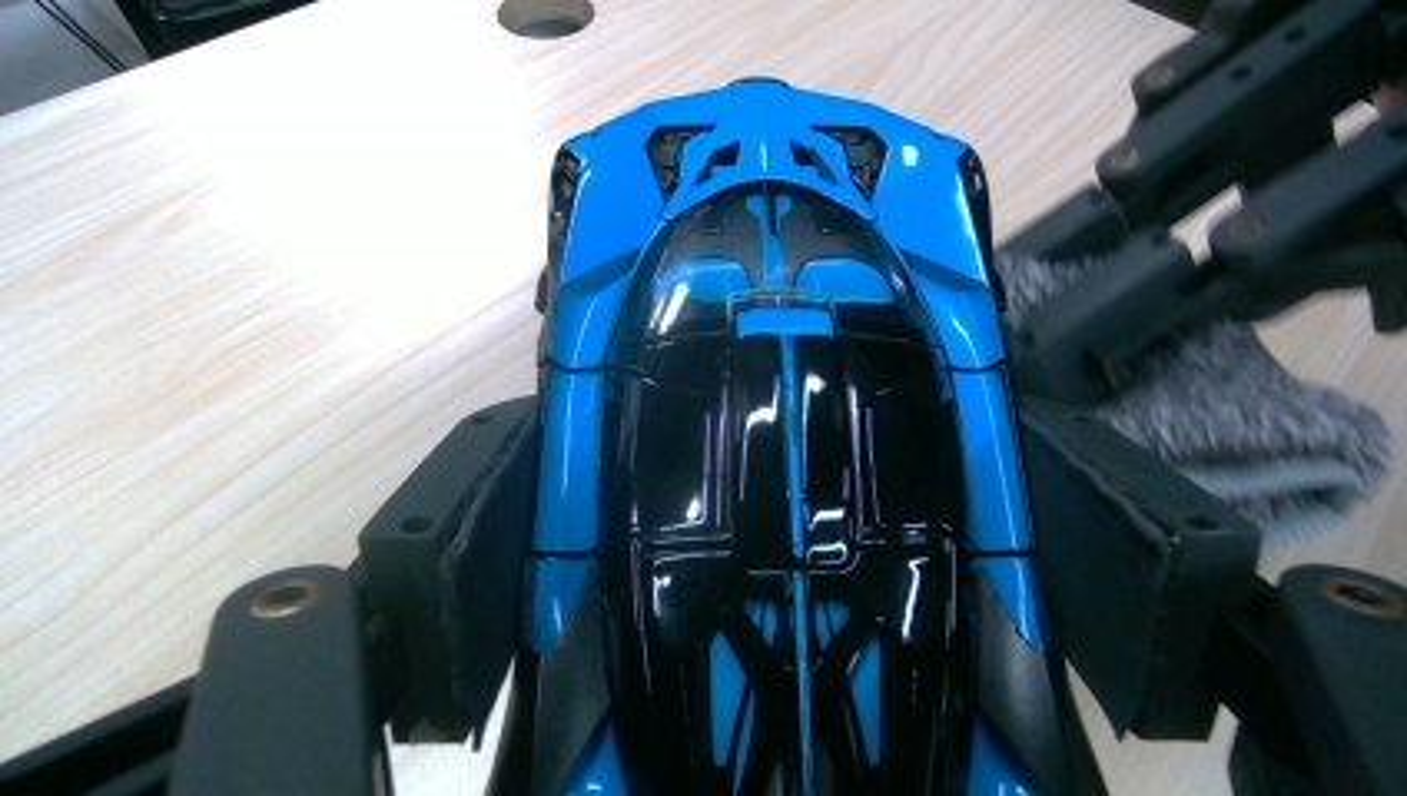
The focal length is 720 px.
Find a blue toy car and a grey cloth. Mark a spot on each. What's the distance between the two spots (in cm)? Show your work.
Blue toy car: at (784, 635), depth ≈ 7.4 cm
Grey cloth: at (1282, 446), depth ≈ 12.2 cm
Offset across the image ≈ 9.2 cm
Depth offset = 12.2 − 7.4 = 4.8 cm
Total distance = √(offset across the image² + depth offset²) = √(9.2² + 4.8²) = 10.4 cm
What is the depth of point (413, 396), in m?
0.239
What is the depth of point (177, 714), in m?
0.061
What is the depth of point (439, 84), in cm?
33.3
